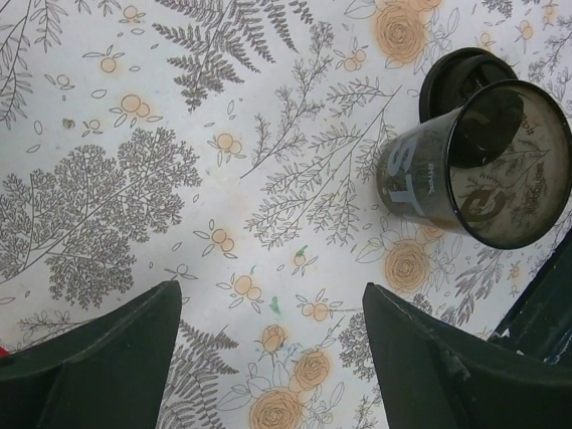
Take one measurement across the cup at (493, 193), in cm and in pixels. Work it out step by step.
Real size ≈ 8.2 cm
Edges: (447, 112), (523, 246)
Size in pixels = √((523 - 447)² + (246 - 112)²) = 154 px
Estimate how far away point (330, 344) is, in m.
0.290
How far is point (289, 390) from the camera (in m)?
0.283
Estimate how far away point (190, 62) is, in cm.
24.2
